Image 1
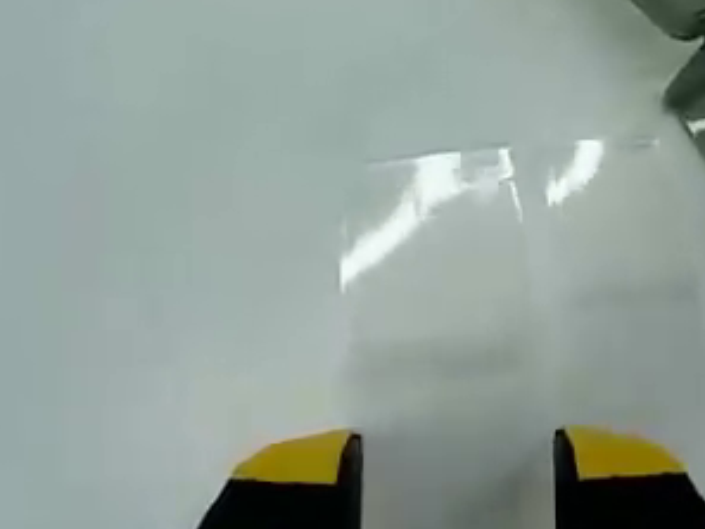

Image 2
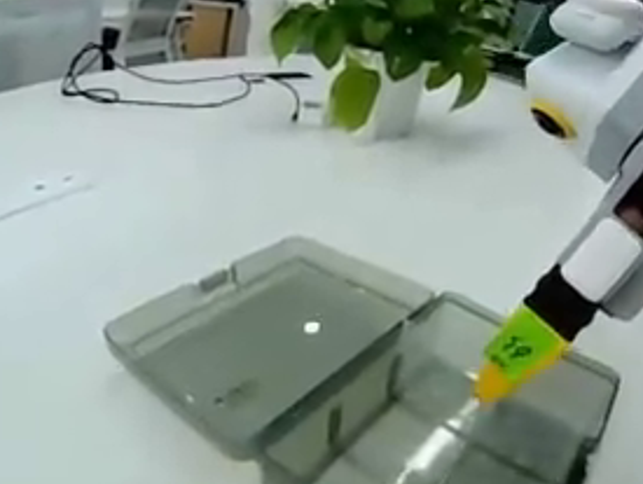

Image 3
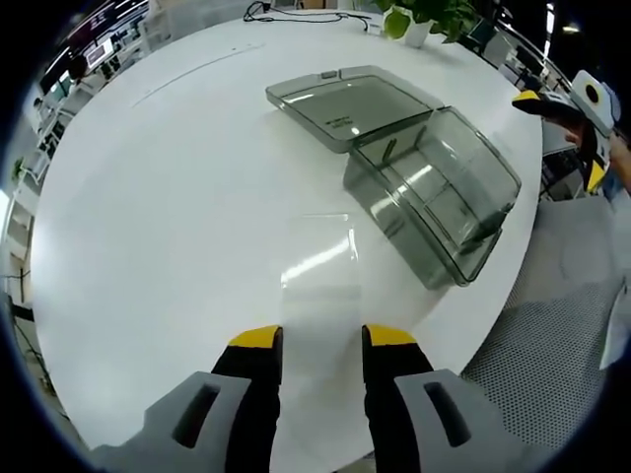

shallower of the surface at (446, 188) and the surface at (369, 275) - the surface at (369, 275)
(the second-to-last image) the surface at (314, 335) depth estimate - 26.8 cm
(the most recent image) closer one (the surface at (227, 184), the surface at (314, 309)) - the surface at (314, 309)
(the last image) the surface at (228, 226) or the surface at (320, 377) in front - the surface at (320, 377)
